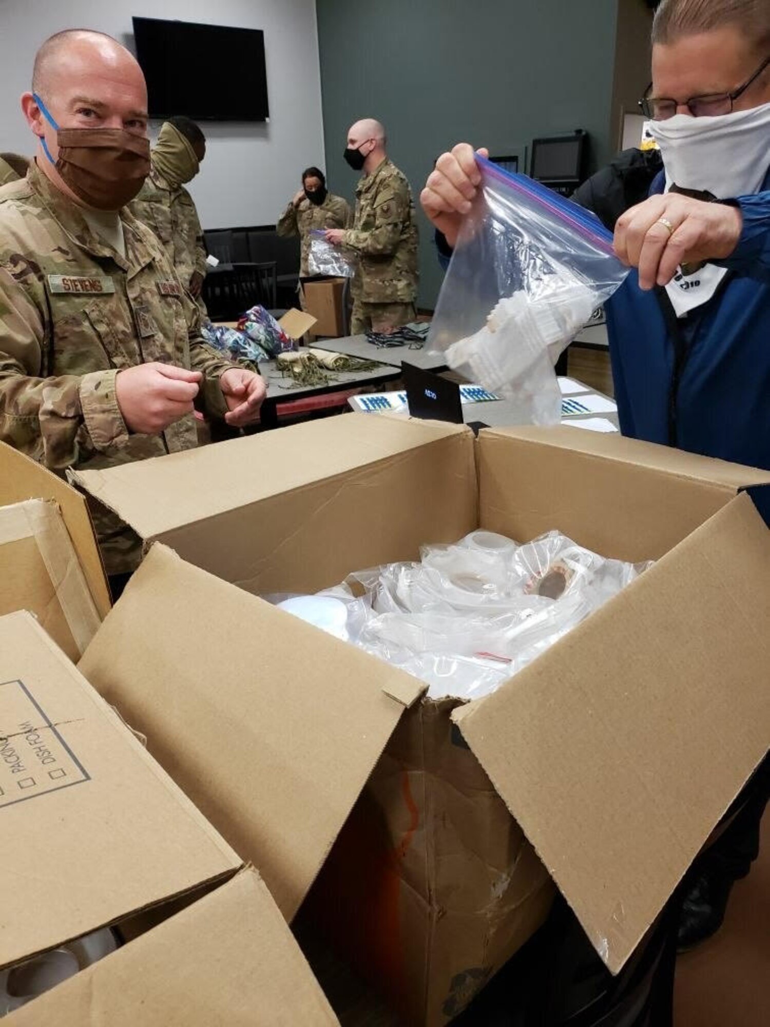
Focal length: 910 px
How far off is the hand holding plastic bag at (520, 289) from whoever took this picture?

1.10 metres

